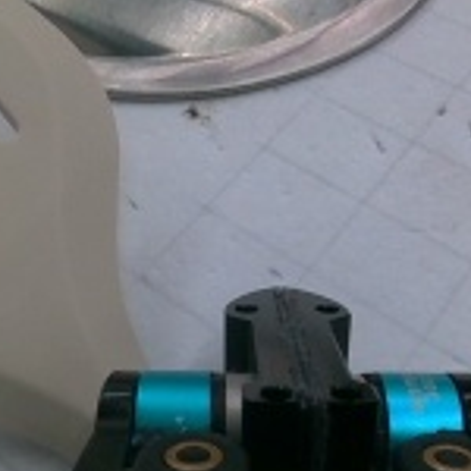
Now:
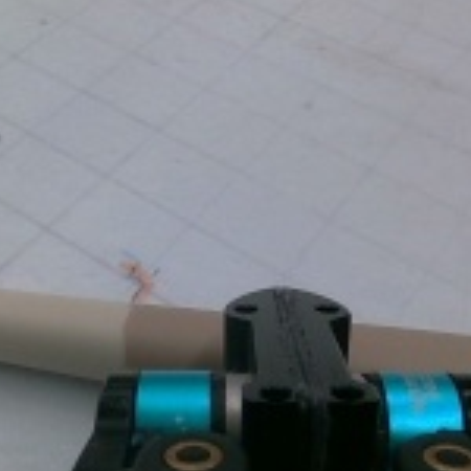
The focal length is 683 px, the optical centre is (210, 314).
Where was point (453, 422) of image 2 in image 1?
on the gripper
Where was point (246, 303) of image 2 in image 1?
on the gripper
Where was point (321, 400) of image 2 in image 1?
on the gripper
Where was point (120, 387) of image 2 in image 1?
on the gripper
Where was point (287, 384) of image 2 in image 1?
on the gripper
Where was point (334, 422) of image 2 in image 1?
on the gripper
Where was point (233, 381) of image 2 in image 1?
on the gripper
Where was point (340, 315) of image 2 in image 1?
on the gripper
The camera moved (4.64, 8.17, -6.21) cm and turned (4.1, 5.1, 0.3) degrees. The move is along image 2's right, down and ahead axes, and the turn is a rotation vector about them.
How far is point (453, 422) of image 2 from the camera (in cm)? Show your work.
Same point in image 1: it moves with the camera, so can't triangulate
Depth ≈ 7.6 cm
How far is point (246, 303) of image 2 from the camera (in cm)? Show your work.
Same point in image 1: it moves with the camera, so can't triangulate
Depth ≈ 9.6 cm
